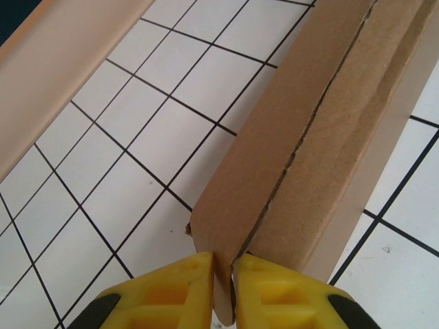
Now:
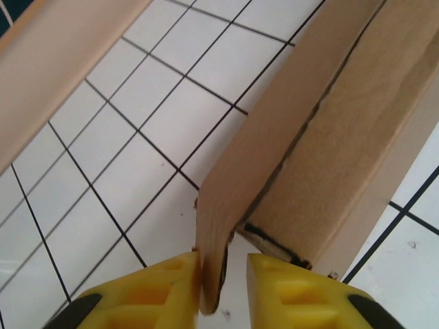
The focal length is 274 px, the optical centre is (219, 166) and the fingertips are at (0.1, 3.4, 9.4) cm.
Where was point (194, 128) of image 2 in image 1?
[180, 146]
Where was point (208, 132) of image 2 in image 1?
[194, 149]
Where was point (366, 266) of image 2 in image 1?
[347, 272]
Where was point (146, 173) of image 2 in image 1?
[135, 192]
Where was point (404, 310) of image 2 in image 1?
[381, 310]
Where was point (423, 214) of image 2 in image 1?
[394, 221]
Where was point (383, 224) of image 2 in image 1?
[359, 231]
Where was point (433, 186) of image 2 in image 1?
[402, 194]
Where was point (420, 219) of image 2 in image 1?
[392, 225]
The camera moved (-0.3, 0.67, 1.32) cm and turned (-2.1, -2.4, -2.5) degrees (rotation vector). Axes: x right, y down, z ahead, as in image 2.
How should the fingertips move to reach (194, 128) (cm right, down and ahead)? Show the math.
Same point in image 1: (180, 146)
Lens distortion: small
With the camera's turn undone = (180, 146) rotated by (2.1, 2.4, 2.5) degrees = (193, 135)
Parallax in y = 135 − 128 = 7 px, too small to triangulate
Depth by eye ≈ 33.4 cm
Right of the camera = (x − centre x) × depth ÷ focal length = (194 − 219) × 33.4 ÷ 274 = -3.0 cm
Down from the camera = (y − centre y) × depth ÷ focal length = (128 − 166) × 33.4 ÷ 274 = -4.6 cm
Offset = (right, down, depth) − fingertips = (-3.0, -4.6, 33.4) − (0.1, 3.4, 9.4) = (-3.1, -8.0, 24.0) cm
Between the fingers? no
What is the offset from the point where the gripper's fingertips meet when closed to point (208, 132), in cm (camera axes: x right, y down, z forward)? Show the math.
Same point in image 1: (194, 149)
Lens distortion: small
With the camera's turn undone = (194, 149) rotated by (2.1, 2.4, 2.5) degrees = (206, 138)
Parallax in y = 138 − 132 = 6 px, too small to triangulate
Depth by eye ≈ 32.3 cm
Right of the camera = (x − centre x) × depth ÷ focal length = (208 − 219) × 32.3 ÷ 274 = -1.3 cm
Down from the camera = (y − centre y) × depth ÷ focal length = (132 − 166) × 32.3 ÷ 274 = -4.0 cm
Offset = (right, down, depth) − fingertips = (-1.3, -4.0, 32.3) − (0.1, 3.4, 9.4) = (-1.4, -7.4, 22.9) cm
Between the fingers? no
